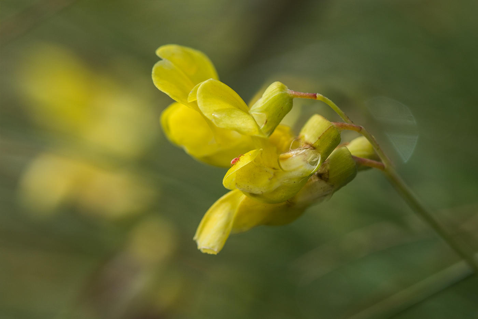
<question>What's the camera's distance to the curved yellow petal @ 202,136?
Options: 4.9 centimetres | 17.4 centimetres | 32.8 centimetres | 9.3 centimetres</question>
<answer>4.9 centimetres</answer>
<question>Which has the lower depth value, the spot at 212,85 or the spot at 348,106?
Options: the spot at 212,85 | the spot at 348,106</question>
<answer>the spot at 212,85</answer>
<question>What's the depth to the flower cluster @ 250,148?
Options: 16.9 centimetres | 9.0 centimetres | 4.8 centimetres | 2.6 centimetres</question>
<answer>4.8 centimetres</answer>
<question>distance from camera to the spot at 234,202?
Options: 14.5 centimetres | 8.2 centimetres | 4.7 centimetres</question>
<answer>4.7 centimetres</answer>
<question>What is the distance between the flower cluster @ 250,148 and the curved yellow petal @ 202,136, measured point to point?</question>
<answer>0.5 centimetres</answer>
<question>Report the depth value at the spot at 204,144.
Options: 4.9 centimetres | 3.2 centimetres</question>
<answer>4.9 centimetres</answer>
